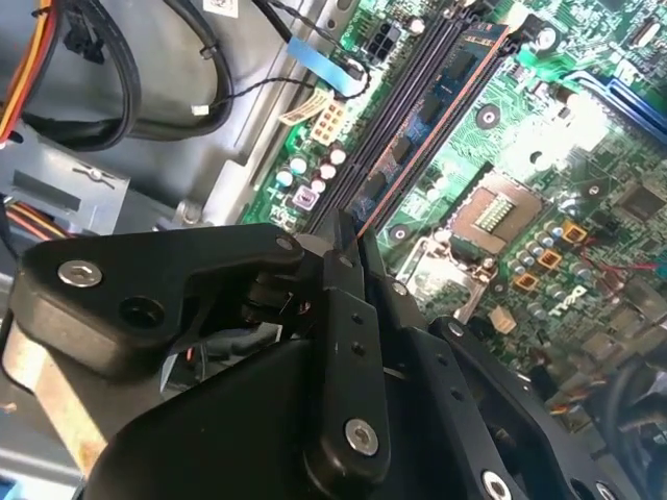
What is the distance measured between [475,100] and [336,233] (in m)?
0.108

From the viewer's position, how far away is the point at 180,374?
210 mm

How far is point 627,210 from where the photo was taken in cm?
22.2

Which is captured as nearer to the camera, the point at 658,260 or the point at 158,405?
the point at 158,405

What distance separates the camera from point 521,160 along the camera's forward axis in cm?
21.0

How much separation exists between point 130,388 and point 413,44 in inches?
6.83

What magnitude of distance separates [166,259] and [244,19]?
152mm

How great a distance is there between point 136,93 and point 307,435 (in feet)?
0.574

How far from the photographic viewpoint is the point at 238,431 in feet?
0.206

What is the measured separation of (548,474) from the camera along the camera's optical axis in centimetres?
7.8

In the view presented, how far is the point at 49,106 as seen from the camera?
0.672ft

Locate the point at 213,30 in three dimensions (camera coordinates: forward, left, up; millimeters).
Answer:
(190, 56, 102)

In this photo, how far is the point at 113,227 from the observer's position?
7.08 inches

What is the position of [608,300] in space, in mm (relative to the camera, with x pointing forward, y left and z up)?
(256, -173, -32)

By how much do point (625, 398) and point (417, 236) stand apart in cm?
13.7

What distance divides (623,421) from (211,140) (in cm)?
25.9

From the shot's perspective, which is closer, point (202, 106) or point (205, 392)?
point (205, 392)

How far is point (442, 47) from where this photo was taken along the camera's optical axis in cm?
17.7

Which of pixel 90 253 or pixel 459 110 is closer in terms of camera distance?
pixel 90 253

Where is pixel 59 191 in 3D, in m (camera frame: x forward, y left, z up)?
(0.171, 0.114, 0.024)

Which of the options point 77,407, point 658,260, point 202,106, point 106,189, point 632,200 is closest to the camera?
point 77,407

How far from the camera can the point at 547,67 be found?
0.187 metres

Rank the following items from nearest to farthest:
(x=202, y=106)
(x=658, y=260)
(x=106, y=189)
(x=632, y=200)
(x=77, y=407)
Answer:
(x=77, y=407) → (x=106, y=189) → (x=202, y=106) → (x=632, y=200) → (x=658, y=260)
